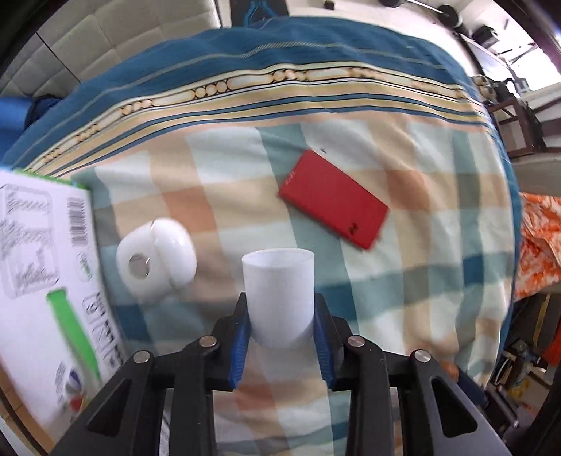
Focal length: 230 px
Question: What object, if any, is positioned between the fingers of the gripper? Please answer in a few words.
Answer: A white cylinder

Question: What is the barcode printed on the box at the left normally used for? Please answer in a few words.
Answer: Scanning to identify the product

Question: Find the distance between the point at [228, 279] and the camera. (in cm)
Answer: 13.0

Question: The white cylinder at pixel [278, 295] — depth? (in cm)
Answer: 8.5

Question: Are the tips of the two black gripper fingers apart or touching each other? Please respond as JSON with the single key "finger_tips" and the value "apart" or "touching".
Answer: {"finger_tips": "apart"}

